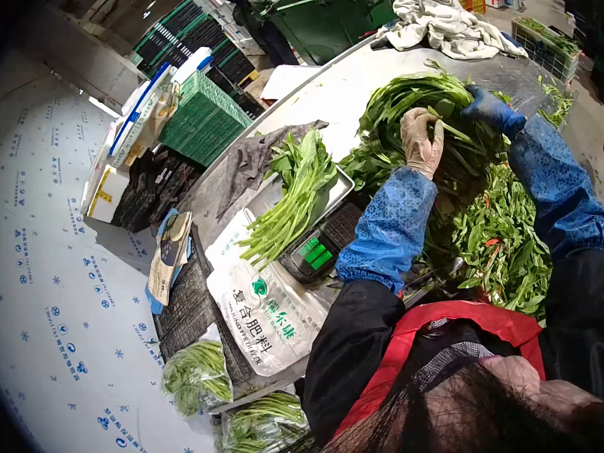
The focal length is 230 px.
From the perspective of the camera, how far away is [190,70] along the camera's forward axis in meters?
1.336

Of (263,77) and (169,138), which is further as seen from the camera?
(263,77)

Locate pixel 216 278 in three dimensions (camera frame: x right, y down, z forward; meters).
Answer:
(-0.363, 0.217, 0.920)

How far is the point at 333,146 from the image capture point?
874mm

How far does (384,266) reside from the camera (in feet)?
1.157

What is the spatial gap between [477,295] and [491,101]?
0.719 m

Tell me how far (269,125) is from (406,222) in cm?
95.9

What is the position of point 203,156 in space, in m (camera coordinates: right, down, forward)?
(-0.667, -0.466, 1.405)

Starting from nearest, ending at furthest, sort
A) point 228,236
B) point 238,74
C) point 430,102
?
point 430,102
point 228,236
point 238,74

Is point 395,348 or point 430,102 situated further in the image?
point 430,102

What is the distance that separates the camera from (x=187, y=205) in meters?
1.261

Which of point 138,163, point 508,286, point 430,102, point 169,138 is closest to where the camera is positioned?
point 430,102

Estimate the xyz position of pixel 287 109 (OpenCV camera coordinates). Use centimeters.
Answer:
(-8.2, -58.8, 106.8)

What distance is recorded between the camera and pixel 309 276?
736 mm

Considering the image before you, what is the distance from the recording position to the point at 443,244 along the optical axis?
52.8 cm

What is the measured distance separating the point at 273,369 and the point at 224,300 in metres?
0.321

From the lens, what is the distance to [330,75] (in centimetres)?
102.7

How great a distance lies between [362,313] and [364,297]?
3.6 cm

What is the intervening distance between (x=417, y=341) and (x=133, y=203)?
1.710 meters

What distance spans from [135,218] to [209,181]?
76.5 centimetres

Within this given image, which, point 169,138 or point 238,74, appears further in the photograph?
point 238,74

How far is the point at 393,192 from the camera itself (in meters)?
0.381

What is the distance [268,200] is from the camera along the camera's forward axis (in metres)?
0.778
